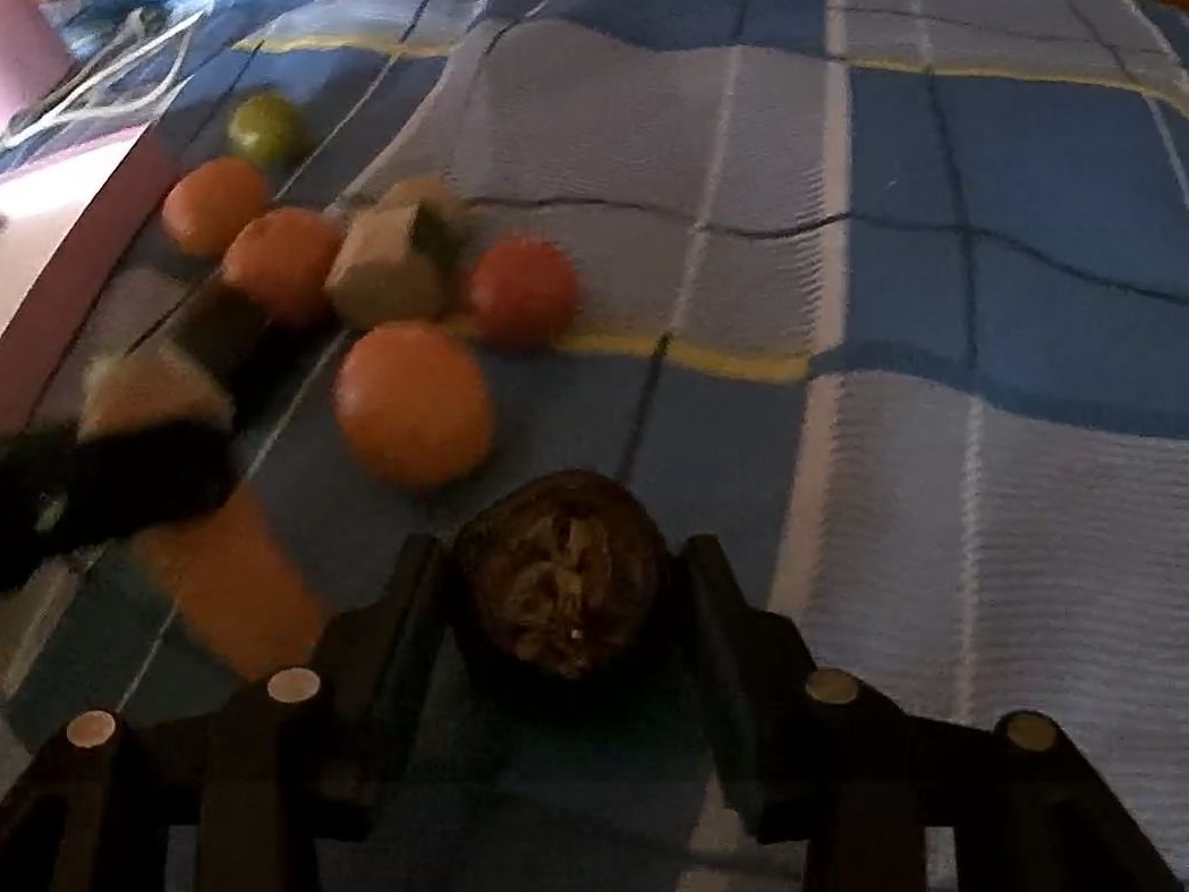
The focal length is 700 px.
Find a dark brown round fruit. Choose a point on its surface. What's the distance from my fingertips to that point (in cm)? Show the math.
Where the fingertips would meet: at (566, 558), depth ~ 12.9 cm
Dark brown round fruit: at (557, 584), depth ~ 10.3 cm
Forward = object depth - fingertip depth = 10.3 - 12.9 = -2.6 cm
Right of the fingertips ~ -0.2 cm
Down from the fingertips ~ -0.3 cm
Distance = sqrt(forward**2 + right**2 + down**2) = sqrt((-2.6)**2 + (-0.2)**2 + (-0.3)**2) = 2.6 cm
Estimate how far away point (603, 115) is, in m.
0.23
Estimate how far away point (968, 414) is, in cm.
13.7
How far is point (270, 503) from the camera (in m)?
0.16
